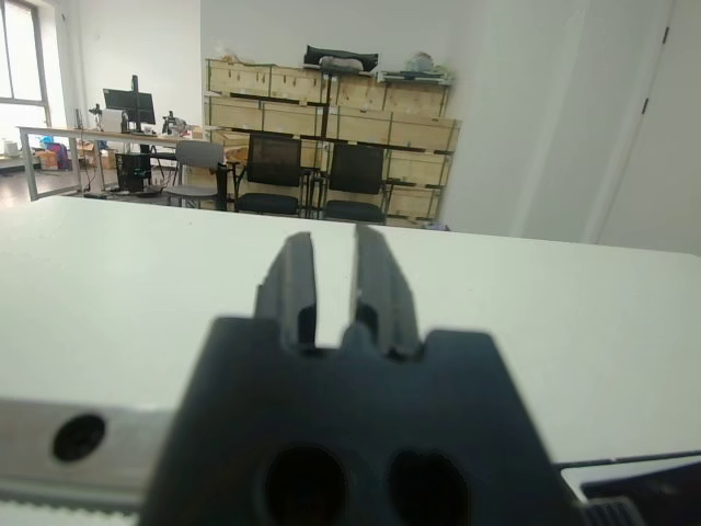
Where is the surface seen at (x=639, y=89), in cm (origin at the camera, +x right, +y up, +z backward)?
(183.0, 104.3, -185.5)

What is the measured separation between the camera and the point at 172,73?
3588 mm

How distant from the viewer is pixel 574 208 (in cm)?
216.1

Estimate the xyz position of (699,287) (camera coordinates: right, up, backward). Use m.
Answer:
(0.577, -0.036, -0.485)

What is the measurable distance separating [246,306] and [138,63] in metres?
4.540

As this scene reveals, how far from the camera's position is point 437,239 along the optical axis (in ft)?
1.986

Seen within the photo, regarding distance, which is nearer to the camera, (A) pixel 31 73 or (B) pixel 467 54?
(B) pixel 467 54

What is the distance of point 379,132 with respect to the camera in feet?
9.077

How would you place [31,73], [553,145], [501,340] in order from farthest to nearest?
[31,73]
[553,145]
[501,340]

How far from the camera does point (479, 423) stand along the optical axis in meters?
0.048

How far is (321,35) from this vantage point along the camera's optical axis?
2.703 metres

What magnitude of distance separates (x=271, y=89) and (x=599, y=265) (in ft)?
9.394

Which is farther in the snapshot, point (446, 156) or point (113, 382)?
point (446, 156)

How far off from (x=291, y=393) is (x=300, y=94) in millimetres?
3105

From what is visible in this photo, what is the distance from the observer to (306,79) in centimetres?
274.4

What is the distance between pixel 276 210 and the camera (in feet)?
7.533

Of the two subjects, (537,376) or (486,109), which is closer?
(537,376)

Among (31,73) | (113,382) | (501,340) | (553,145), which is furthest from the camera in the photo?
(31,73)

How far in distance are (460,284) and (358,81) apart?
9.147 feet

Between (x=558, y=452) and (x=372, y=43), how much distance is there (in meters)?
3.206

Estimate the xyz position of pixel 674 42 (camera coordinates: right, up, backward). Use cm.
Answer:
(190.0, 123.3, -166.1)

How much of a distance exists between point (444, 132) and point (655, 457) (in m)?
2.839

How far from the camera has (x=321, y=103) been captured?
9.092 feet
